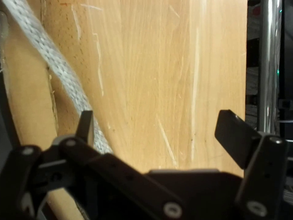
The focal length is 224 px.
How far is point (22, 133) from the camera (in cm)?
24.2
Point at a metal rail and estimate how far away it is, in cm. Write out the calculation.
Position in the image: (269, 67)
Opposite edges: (259, 66), (279, 66)
Span in pixels = 279 - 259 = 20 px
Physical span: about 2.7 cm
Distance from the camera = focal length * physical span / span in pixels = 224 * 2.7 / 20 = 30.2 cm
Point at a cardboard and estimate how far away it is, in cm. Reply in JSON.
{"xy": [30, 95], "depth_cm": 23.7}
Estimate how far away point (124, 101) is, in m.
0.30
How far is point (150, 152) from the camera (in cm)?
31.0
